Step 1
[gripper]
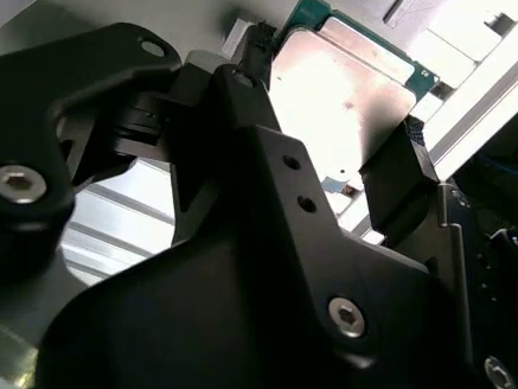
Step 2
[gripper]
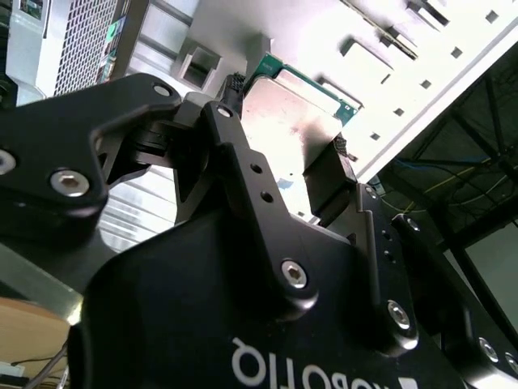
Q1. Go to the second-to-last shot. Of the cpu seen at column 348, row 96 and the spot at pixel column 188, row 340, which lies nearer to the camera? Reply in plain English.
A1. The spot at pixel column 188, row 340 is closest.

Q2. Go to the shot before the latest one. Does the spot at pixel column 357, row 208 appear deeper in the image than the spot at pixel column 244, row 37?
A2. Yes

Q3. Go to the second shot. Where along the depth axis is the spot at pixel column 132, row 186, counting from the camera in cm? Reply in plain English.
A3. The spot at pixel column 132, row 186 sits about 44.3 centimeters away.

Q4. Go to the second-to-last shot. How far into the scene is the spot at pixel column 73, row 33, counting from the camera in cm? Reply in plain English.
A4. I'd estimate 22.0 centimeters.

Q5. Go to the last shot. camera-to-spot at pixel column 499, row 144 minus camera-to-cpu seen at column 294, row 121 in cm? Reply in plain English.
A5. Something like 86.1 centimeters.

